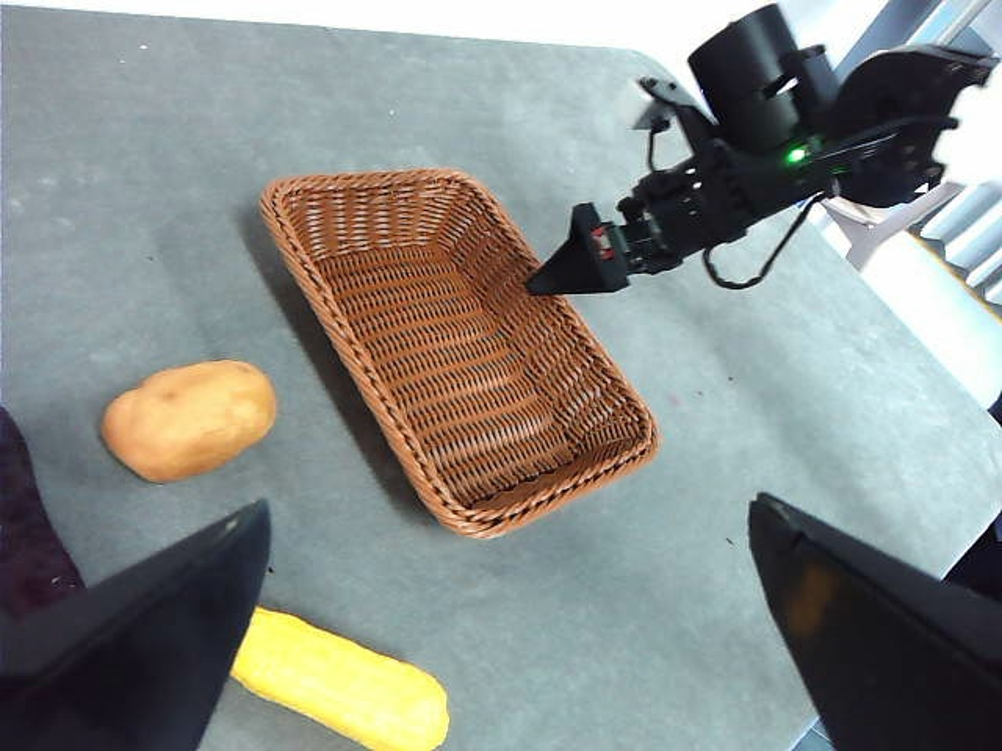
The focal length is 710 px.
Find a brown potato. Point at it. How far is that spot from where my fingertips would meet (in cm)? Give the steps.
Where the fingertips would meet: at (512, 520), depth ~ 13.3 cm
Brown potato: at (190, 418), depth ~ 38.5 cm
Ahead = object depth - fingertip depth = 38.5 - 13.3 = 25.2 cm
Right of the fingertips ~ -17.4 cm
Down from the fingertips ~ -0.4 cm
Distance = sqrt(ahead**2 + right**2 + down**2) = sqrt(25.2**2 + (-17.4)**2 + (-0.4)**2) = 30.6 cm
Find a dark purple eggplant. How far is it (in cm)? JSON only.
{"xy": [39, 574], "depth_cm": 32.9}
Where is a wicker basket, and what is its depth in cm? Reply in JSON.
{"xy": [506, 413], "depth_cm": 54.1}
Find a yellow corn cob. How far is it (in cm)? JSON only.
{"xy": [370, 697], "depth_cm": 34.4}
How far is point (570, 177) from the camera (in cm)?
80.0
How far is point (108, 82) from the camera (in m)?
0.593
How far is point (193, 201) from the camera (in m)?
0.553
